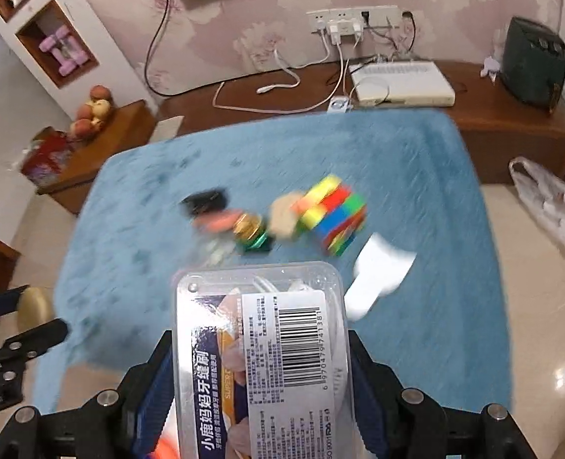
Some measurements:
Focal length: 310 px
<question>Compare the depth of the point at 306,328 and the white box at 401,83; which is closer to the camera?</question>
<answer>The point at 306,328.</answer>
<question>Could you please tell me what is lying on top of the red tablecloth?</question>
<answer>The tablecloth is blue, not red; small objects, including a colourful cube, are on it.</answer>
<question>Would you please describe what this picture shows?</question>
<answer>A gripper is at a clear plastic container with a barcode label, in front of a blue-covered table holding a colourful cube, a white scoop-like item and other small objects, with cables and a white device on a wooden ledge behind.</answer>
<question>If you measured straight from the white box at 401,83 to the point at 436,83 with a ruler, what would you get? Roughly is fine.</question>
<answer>12 cm.</answer>
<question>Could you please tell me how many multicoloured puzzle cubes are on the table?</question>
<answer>One.</answer>
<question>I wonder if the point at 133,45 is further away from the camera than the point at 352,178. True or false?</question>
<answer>True.</answer>
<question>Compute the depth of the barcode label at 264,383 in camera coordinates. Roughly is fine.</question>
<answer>8 cm.</answer>
